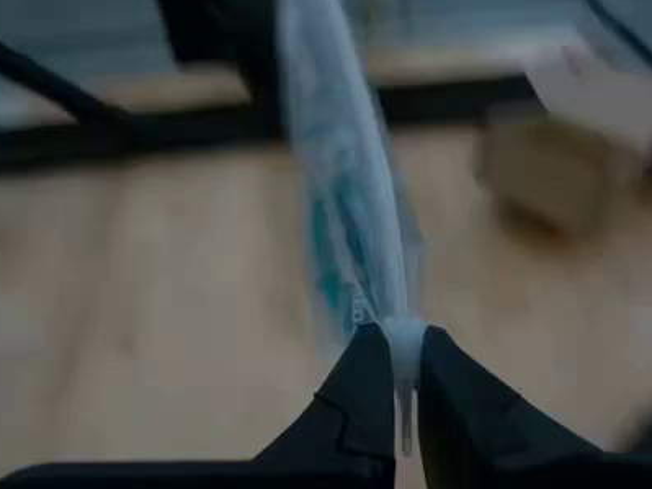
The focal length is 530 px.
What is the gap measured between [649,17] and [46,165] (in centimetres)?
256.4

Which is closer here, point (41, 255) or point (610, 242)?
point (610, 242)

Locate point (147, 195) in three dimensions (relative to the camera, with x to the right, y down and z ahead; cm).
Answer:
(-17.5, -4.8, 53.3)

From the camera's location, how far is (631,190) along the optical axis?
44.9 centimetres

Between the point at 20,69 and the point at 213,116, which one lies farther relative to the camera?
the point at 213,116

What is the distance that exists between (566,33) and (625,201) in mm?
331

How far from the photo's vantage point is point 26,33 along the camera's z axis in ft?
8.85

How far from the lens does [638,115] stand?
0.48m

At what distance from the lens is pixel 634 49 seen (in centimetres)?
208.0

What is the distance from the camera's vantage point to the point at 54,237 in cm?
50.3

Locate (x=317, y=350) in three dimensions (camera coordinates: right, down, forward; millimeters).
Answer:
(-6, 78, 387)

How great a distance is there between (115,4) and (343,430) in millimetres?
3253

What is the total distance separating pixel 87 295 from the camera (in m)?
0.45

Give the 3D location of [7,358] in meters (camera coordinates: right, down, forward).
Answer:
(-0.243, 0.088, 0.409)

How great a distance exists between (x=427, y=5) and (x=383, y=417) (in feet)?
9.03

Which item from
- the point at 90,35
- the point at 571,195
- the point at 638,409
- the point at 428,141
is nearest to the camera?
the point at 638,409

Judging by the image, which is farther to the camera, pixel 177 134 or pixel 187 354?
pixel 177 134

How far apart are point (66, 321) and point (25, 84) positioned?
0.779 feet

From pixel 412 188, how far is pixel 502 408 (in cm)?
44.6

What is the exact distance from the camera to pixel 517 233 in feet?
1.48

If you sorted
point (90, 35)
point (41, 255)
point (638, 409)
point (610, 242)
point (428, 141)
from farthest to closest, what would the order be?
point (90, 35)
point (428, 141)
point (41, 255)
point (610, 242)
point (638, 409)

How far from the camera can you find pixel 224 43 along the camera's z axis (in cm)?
49.0

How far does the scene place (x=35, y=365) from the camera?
403mm
